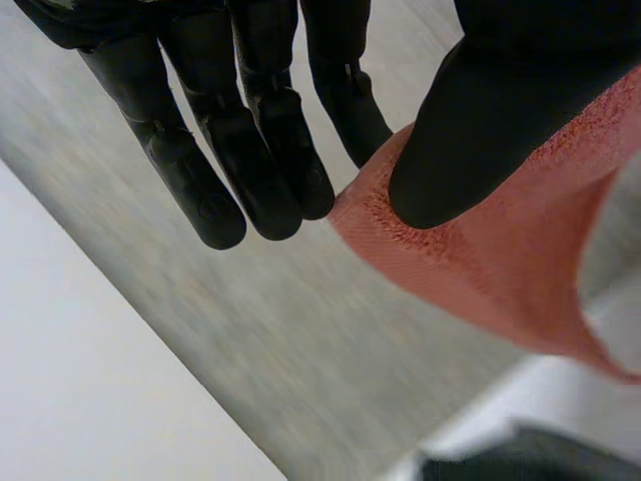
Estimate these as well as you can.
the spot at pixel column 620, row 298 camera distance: 50.8 cm.
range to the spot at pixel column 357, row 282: 54.4 cm.
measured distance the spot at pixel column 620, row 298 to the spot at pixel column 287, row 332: 44.3 cm.
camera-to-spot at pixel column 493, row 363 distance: 53.4 cm.
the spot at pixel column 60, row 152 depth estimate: 54.8 cm.
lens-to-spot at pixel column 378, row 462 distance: 55.6 cm.
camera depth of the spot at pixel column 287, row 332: 55.5 cm.
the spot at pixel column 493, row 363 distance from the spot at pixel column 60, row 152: 66.8 cm.
